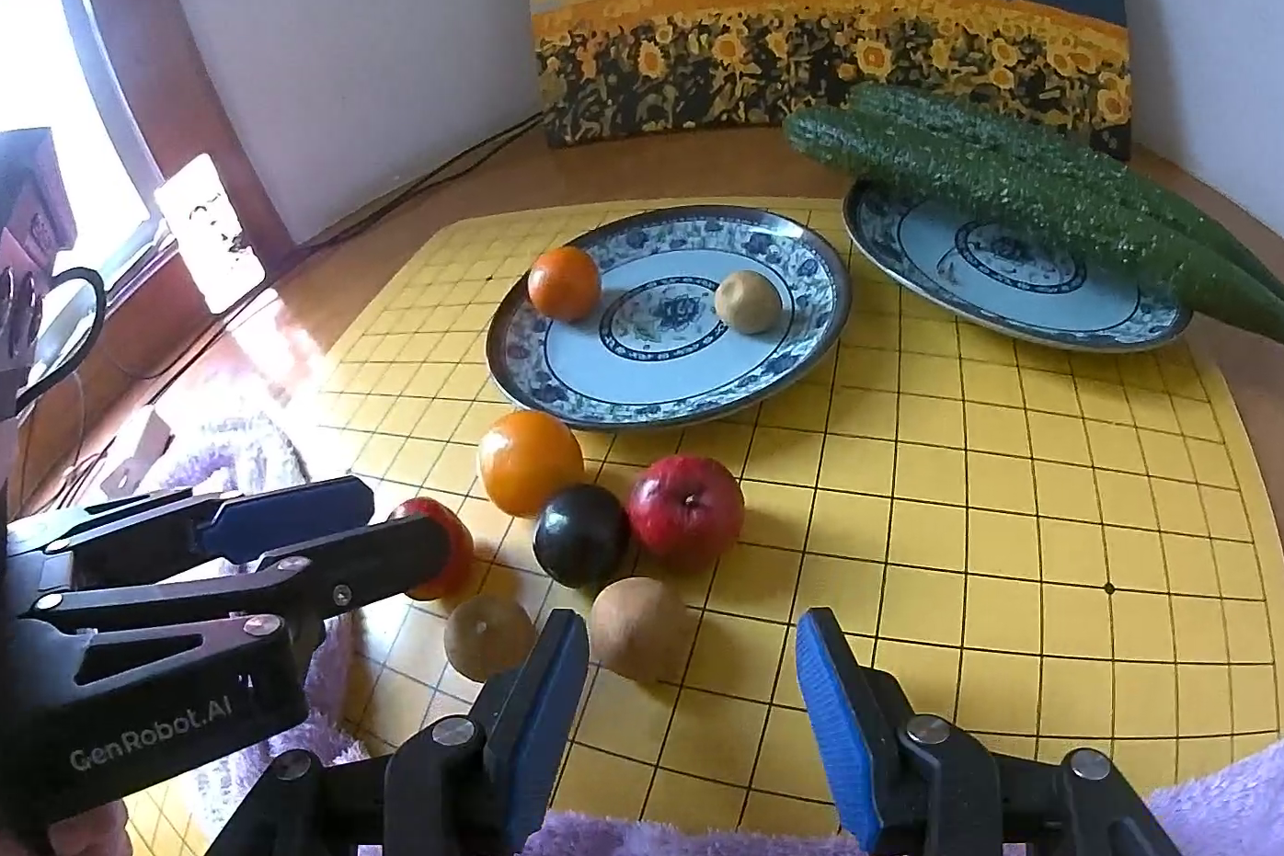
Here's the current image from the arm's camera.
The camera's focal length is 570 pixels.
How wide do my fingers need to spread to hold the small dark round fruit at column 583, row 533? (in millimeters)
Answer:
26 millimeters
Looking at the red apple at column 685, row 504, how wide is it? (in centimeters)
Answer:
2.9 centimeters
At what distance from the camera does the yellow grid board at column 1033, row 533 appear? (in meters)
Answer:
0.147 meters
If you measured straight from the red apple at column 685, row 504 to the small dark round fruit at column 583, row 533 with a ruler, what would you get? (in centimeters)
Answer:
2.8 centimeters
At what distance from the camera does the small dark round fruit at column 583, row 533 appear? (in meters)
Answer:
0.145 meters
